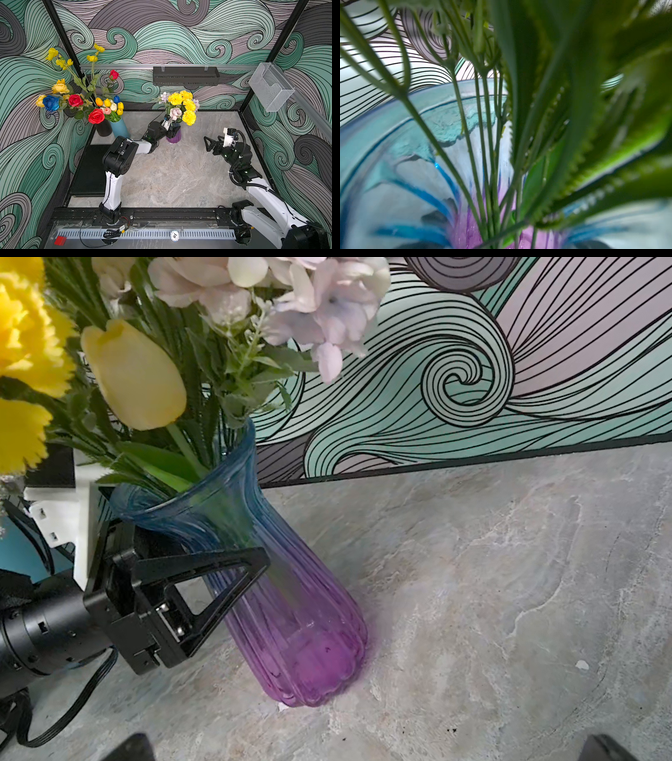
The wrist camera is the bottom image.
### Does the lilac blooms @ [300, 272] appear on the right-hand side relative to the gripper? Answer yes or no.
No

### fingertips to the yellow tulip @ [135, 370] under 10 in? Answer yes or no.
Yes

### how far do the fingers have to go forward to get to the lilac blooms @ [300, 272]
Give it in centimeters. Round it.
16 cm

